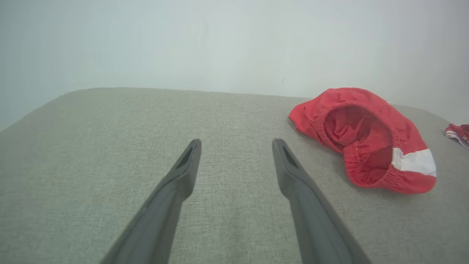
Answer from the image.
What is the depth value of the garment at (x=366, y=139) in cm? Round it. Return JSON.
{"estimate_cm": 22}
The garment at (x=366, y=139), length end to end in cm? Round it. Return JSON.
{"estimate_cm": 18}
